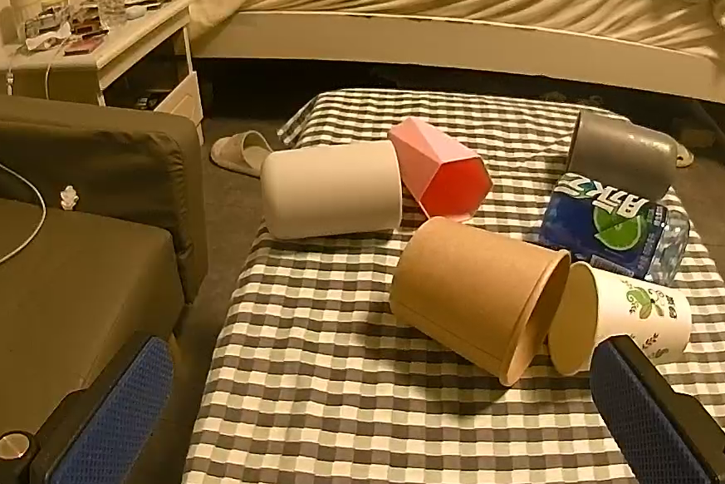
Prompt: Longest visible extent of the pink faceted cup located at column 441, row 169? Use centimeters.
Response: 10

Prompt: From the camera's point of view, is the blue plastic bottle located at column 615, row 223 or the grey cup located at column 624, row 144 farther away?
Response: grey cup

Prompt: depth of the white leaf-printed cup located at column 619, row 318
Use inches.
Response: 11

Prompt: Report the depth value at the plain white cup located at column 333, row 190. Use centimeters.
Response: 37

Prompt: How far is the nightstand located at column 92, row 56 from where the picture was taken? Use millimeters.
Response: 853

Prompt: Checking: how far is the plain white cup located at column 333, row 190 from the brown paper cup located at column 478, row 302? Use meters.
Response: 0.15

